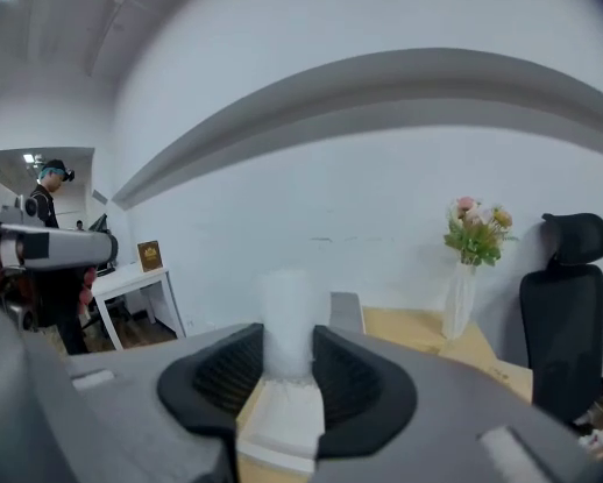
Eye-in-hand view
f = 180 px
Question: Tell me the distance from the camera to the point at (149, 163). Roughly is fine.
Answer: 908 mm

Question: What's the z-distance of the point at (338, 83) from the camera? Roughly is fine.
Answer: 520 mm

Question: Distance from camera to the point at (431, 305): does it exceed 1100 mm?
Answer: no

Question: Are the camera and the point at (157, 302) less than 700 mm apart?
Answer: no

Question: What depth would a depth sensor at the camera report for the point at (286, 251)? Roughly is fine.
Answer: 785 mm

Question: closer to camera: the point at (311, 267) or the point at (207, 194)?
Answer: the point at (311, 267)

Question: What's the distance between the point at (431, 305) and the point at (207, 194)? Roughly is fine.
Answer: 1224 mm

